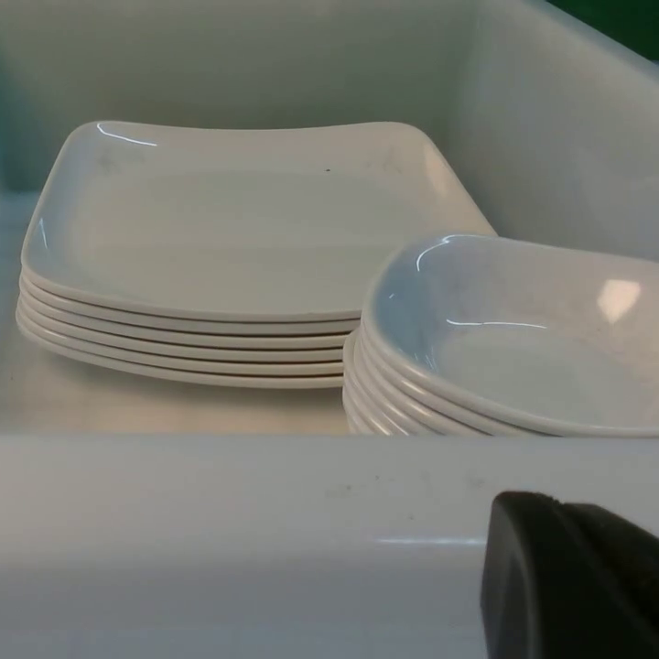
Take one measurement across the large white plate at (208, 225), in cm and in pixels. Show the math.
True size: about 23.3 cm
Opposite edges: (31, 221), (487, 222)
Apparent size = sqrt((487 - 31)^2 + (222 - 221)^2) = 456 px
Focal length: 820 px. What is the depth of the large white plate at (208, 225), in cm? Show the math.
Depth = focal length * true size / apparent size = 820 * 23.3 / 456 = 41.9 cm
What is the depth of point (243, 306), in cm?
39.4
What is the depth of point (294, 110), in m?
0.568
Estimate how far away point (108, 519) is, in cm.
15.2
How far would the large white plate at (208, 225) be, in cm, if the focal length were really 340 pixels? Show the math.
Depth = focal length * true size / apparent size = 340 * 23.3 / 456 = 17.4 cm
